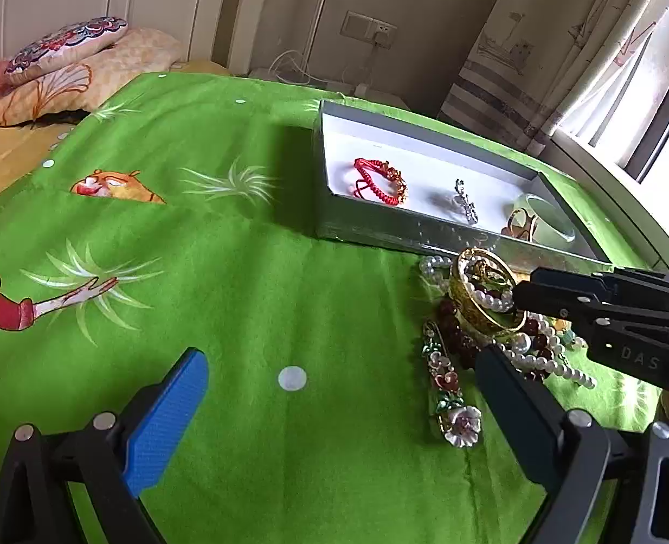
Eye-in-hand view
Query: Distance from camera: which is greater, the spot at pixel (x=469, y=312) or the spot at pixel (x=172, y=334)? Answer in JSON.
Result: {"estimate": "spot at pixel (x=469, y=312)"}
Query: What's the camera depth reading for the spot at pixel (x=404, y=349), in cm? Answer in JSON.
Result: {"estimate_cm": 16.8}
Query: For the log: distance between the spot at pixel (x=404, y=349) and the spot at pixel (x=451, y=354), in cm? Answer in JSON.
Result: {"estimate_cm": 2.9}
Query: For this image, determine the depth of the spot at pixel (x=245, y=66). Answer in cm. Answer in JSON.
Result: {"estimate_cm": 88.6}
